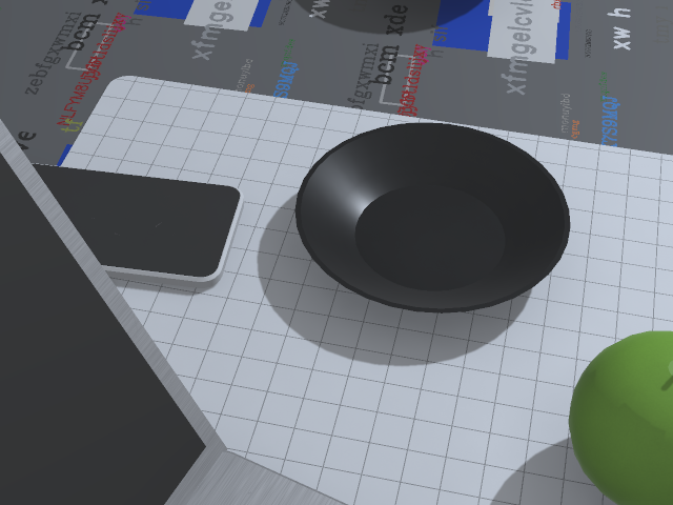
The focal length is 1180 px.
range to the plate at <432, 217> (mm): 660
point <570, 32>-point <56, 345> closer to camera: point <56, 345>
distance camera to point <337, 176> (mm): 664
which farther point <171, 350> or point <32, 180>: point <171, 350>
